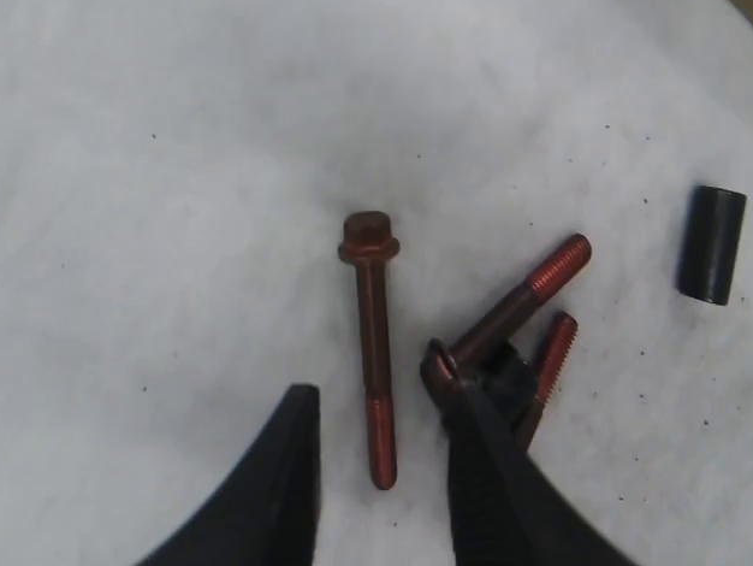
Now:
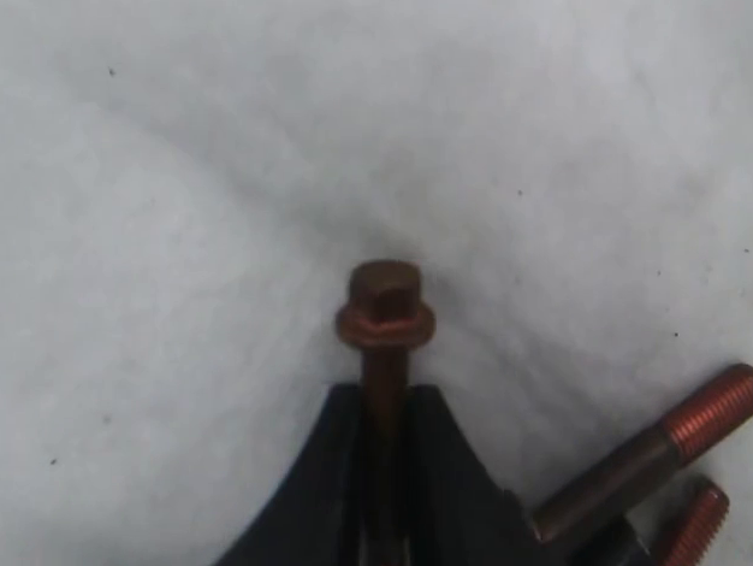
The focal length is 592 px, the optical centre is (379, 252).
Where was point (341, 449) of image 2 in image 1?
on the gripper
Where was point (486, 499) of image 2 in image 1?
on the gripper
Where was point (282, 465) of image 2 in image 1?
[310, 347]
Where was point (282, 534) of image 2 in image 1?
on the gripper
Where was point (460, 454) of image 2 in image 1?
on the gripper
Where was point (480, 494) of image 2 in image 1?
on the gripper
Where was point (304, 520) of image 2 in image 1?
on the gripper
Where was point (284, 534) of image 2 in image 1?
on the gripper
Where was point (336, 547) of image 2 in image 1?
on the gripper
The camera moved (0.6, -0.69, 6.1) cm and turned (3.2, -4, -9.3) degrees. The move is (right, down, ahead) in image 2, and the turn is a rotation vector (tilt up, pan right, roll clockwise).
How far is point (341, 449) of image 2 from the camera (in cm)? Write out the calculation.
In image 1: it moves with the camera, so can't triangulate
Depth ≈ 9.2 cm
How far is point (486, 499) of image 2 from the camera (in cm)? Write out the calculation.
In image 1: it moves with the camera, so can't triangulate
Depth ≈ 8.3 cm
